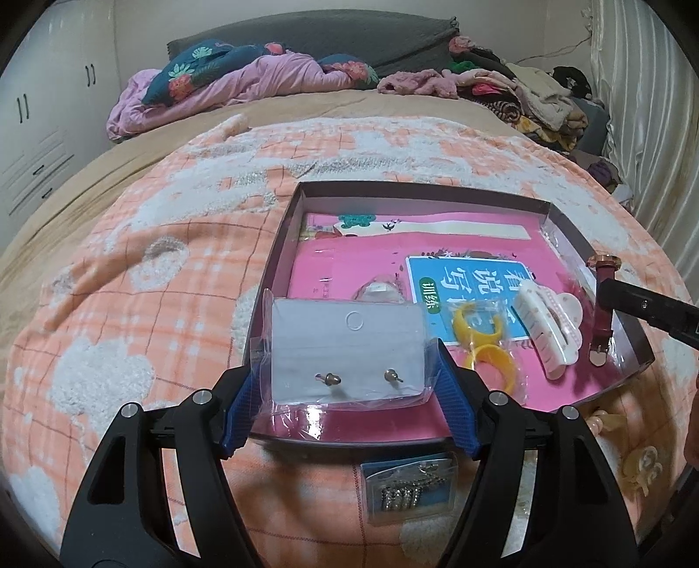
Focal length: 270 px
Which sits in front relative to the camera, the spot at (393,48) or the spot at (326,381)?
the spot at (326,381)
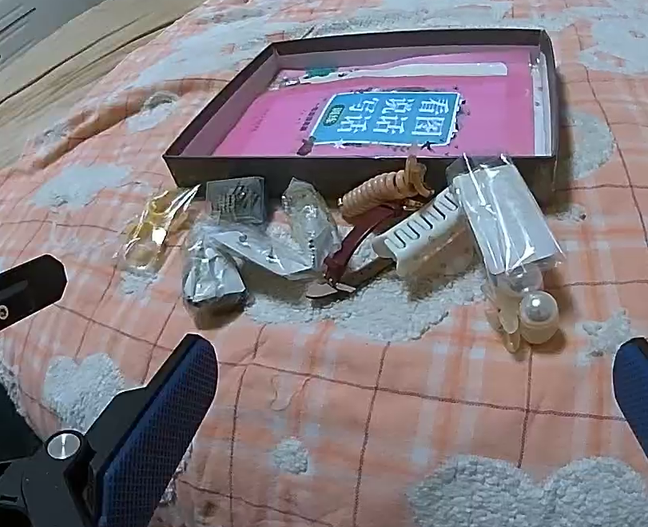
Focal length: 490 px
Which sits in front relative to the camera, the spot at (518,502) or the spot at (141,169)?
the spot at (518,502)
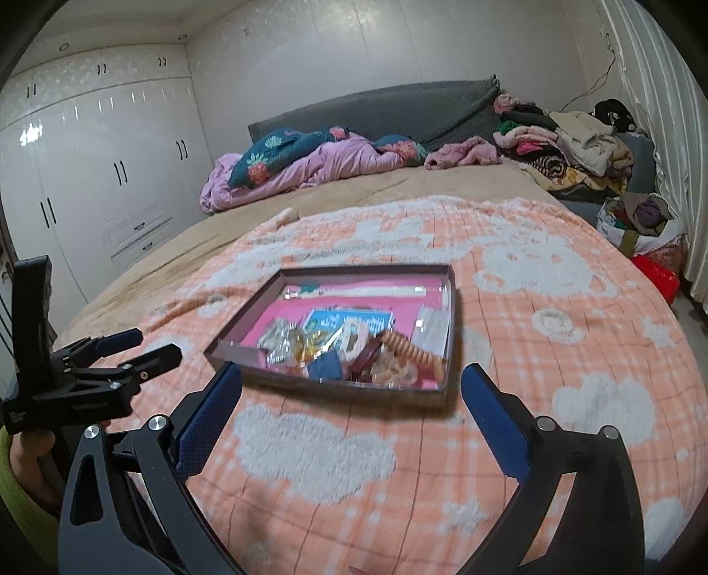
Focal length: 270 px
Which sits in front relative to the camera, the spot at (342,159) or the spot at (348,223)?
the spot at (348,223)
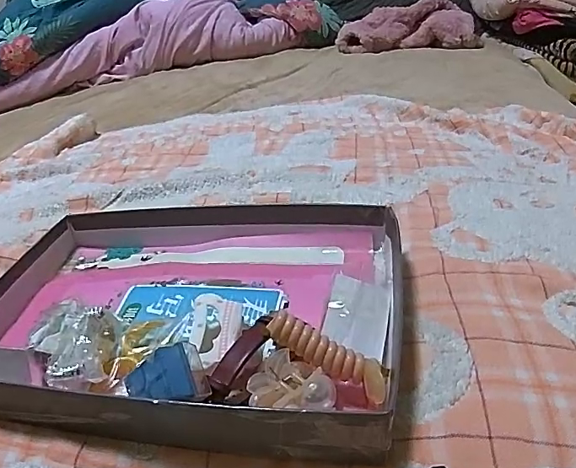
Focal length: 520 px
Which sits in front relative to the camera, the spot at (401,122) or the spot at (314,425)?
the spot at (314,425)
